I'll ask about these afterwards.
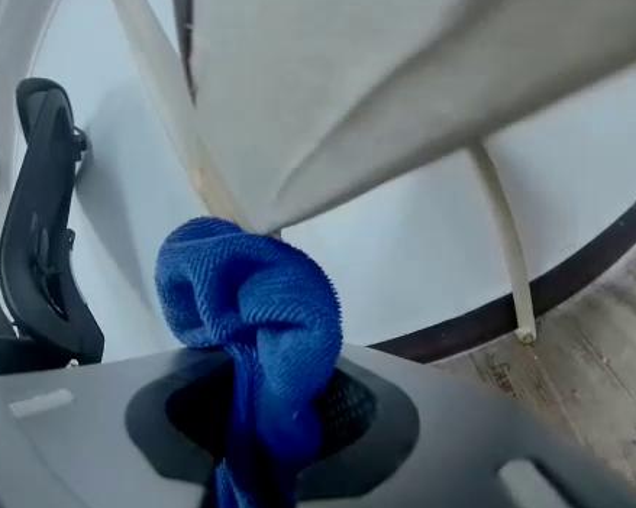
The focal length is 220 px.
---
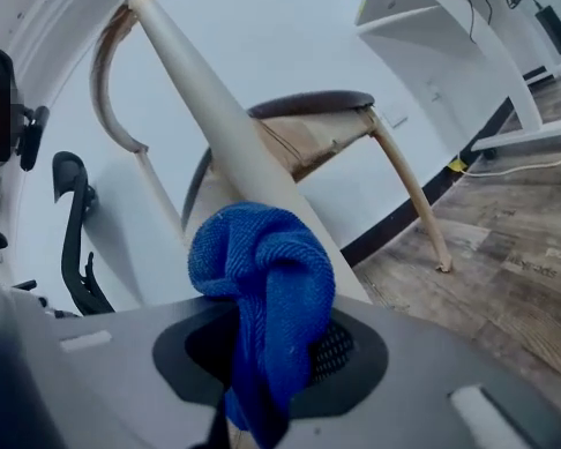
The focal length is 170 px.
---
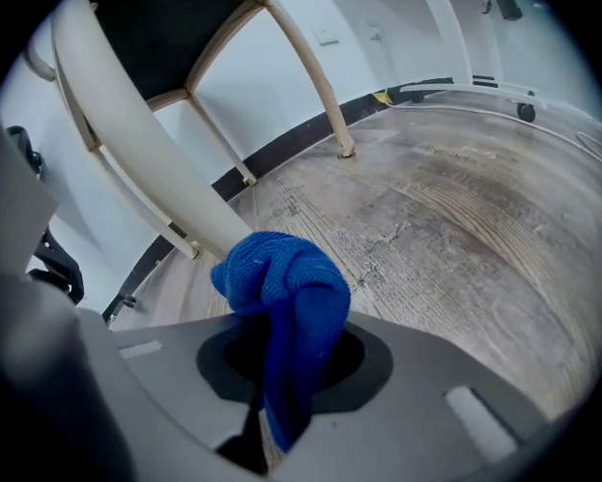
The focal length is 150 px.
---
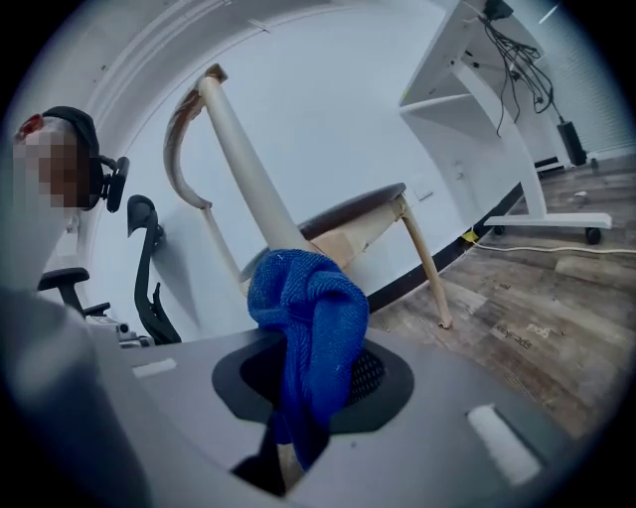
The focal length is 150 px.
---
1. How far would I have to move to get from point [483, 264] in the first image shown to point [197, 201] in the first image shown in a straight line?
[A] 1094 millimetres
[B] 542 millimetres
B
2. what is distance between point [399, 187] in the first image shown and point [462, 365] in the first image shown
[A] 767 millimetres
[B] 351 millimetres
B
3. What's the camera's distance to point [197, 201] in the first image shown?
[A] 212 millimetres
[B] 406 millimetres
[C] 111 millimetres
B
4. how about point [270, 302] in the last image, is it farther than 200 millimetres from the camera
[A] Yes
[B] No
B
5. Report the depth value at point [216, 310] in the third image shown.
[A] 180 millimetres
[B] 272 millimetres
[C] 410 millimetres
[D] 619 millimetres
A
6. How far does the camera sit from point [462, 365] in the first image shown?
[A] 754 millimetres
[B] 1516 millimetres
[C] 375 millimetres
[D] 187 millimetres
C
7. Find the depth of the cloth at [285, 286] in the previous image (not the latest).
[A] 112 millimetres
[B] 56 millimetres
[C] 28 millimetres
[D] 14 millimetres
B
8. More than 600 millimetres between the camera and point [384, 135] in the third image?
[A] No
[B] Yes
A
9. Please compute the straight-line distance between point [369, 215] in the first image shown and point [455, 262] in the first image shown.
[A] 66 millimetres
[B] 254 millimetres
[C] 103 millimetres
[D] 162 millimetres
D
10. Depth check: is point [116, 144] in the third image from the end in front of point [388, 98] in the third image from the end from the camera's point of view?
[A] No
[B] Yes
A
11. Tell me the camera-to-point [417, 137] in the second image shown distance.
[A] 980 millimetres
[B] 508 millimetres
B
